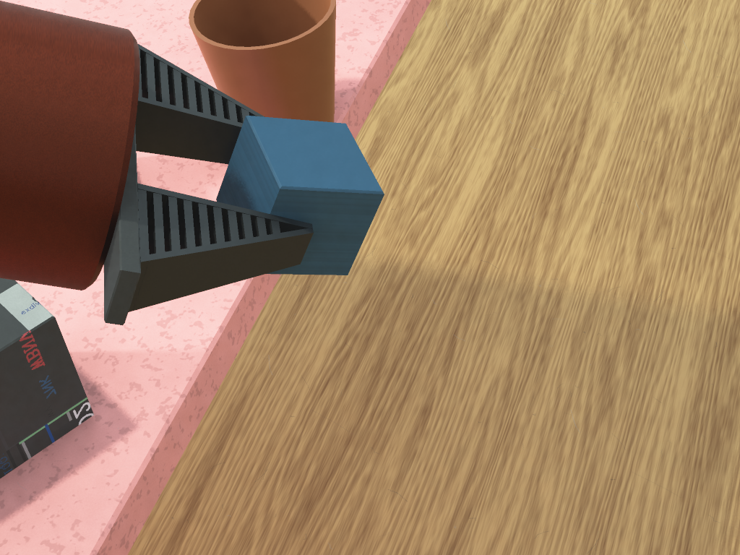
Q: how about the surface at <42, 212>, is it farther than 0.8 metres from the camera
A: no
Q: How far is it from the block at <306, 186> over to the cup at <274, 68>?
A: 0.345 metres
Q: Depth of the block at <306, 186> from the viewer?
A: 0.415 metres
